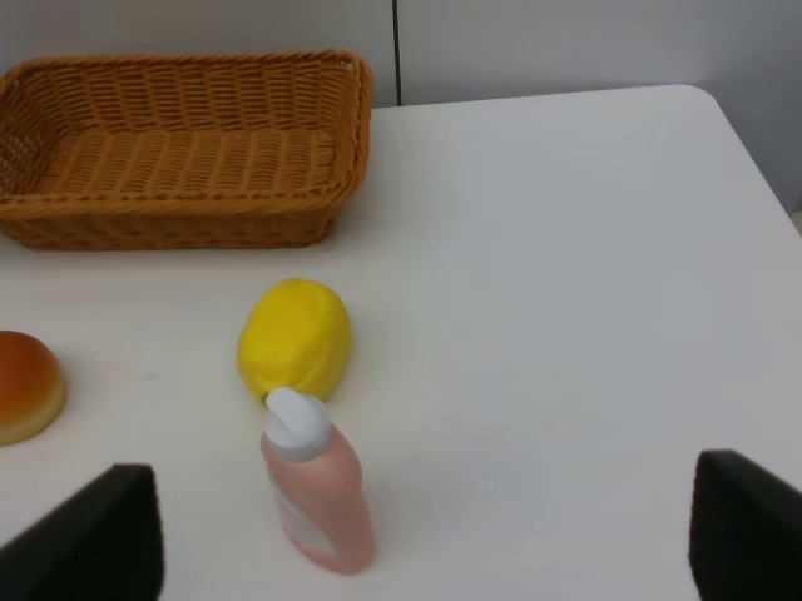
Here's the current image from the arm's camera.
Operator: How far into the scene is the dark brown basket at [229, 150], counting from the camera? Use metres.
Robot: 0.646 meters
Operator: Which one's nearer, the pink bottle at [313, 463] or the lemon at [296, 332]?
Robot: the pink bottle
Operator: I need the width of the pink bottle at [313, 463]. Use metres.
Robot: 0.042 meters
